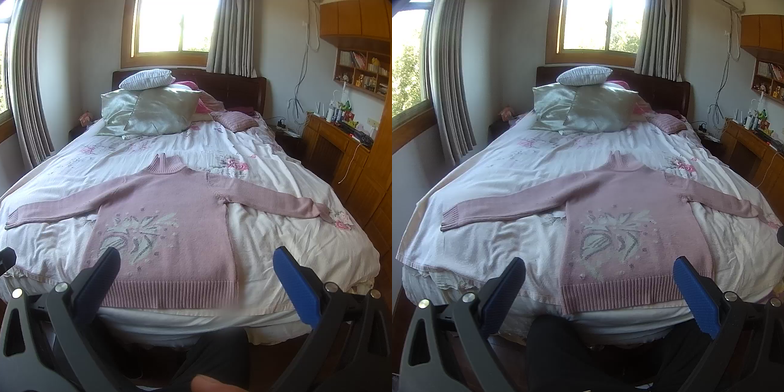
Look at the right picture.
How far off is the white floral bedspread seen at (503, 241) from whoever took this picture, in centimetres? From where the picture was taken, the white floral bedspread seen at (503, 241) is about 46.6cm away.
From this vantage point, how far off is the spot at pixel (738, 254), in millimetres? The spot at pixel (738, 254) has a depth from the camera of 448mm.
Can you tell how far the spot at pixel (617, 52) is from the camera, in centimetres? In this image, the depth of the spot at pixel (617, 52) is roughly 166.4cm.
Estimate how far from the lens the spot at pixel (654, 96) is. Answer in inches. The camera is separated from the spot at pixel (654, 96) by 72.0in.
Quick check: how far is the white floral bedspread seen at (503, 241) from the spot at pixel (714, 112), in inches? The estimated distance from the spot at pixel (714, 112) to the white floral bedspread seen at (503, 241) is 109.0in.
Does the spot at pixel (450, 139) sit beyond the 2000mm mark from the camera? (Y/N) N
